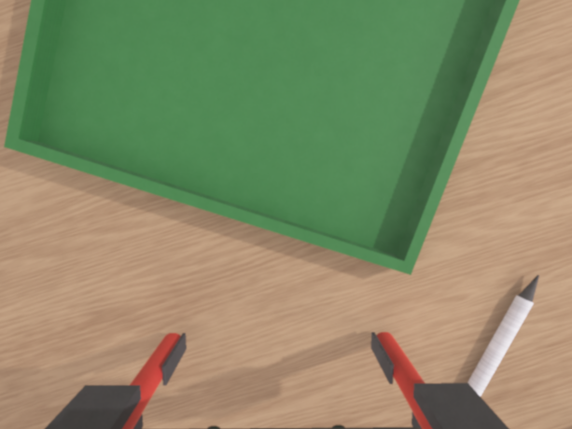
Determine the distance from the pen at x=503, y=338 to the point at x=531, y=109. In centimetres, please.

Just about 11.4 centimetres.

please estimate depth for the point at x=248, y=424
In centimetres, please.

Roughly 16.5 centimetres from the viewpoint.

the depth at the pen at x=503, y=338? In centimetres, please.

Estimated at 15.3 centimetres.

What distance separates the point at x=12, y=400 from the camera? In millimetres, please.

Close to 162 millimetres.

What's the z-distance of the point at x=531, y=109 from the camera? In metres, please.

I'd estimate 0.144 metres.

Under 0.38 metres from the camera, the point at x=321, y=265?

Yes.

